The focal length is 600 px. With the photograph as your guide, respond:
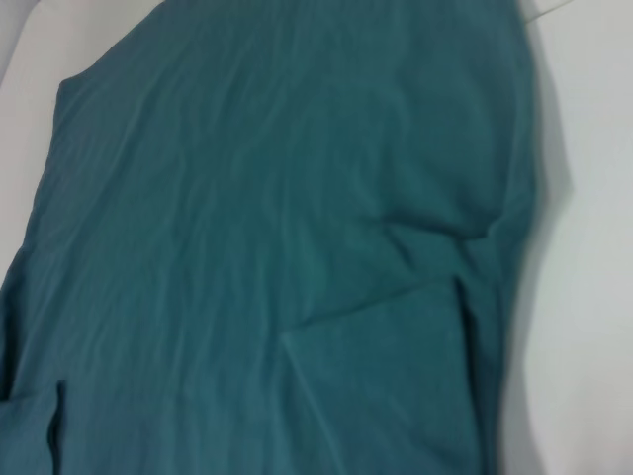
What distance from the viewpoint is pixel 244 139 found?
1.427ft

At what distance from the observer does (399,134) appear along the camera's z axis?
0.334m

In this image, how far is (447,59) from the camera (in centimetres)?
33.4

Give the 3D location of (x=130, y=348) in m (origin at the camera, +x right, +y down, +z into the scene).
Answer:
(-0.132, 0.075, 0.415)

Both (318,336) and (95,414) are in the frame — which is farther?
(95,414)

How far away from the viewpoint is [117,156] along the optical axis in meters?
0.561

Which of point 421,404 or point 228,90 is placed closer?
point 421,404

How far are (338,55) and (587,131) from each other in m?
0.190

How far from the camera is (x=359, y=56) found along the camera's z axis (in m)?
0.388

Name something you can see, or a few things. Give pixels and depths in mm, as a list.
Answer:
- shirt [298, 248]: 346 mm

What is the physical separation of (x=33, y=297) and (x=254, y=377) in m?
0.318

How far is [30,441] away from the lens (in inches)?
17.31

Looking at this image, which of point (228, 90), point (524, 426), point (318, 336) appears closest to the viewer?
point (524, 426)

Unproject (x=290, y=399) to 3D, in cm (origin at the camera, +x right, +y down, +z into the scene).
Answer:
(-1.6, 8.0, 30.0)

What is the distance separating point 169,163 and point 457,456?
13.65 inches

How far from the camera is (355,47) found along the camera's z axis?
1.297 feet

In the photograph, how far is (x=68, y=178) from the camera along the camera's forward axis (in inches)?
24.14

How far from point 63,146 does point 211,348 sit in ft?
1.332
